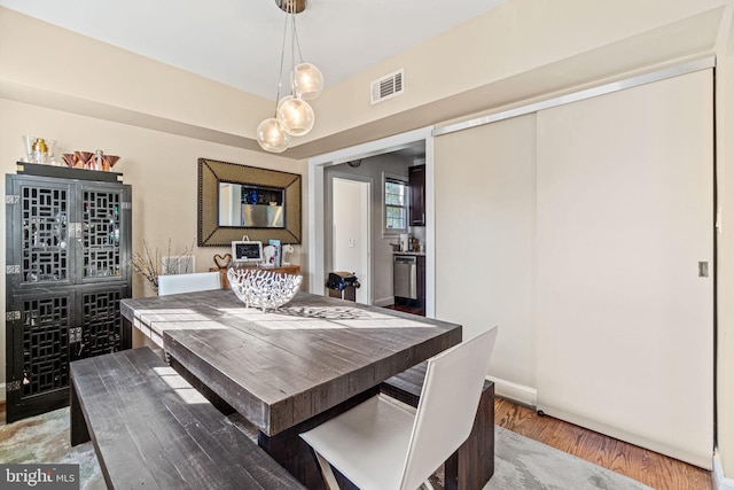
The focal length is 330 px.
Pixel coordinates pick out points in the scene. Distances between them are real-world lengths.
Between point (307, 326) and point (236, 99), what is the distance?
2733mm

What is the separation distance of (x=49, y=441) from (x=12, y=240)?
1.30 metres

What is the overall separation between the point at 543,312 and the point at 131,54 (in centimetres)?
366

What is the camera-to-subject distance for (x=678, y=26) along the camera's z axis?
1604mm

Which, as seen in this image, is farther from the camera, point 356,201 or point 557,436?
point 356,201

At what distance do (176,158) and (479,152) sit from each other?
9.26ft

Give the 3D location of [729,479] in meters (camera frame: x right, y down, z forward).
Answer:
(1.63, 1.05, 1.50)

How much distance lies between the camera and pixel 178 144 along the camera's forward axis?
3.26m

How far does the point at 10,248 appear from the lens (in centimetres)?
220

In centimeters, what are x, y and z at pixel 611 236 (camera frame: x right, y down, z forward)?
(148, -5, 202)

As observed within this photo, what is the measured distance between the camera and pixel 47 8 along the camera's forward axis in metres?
2.13

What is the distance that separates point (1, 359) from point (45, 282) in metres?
0.72

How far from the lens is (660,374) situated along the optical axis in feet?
6.14

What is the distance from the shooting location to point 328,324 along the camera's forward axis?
158 centimetres

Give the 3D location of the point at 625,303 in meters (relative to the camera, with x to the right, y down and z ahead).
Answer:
(1.53, 0.35, 1.98)

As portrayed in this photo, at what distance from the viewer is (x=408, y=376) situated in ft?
5.40

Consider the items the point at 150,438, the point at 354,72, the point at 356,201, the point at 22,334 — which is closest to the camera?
the point at 150,438

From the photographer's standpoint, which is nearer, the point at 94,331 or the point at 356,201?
the point at 94,331

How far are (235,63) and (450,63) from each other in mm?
1772

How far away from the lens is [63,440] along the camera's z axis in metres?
2.01

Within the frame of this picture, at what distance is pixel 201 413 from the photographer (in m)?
1.33

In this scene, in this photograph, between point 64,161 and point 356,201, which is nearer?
point 64,161

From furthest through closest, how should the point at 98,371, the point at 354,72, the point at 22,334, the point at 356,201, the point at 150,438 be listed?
the point at 356,201, the point at 354,72, the point at 22,334, the point at 98,371, the point at 150,438
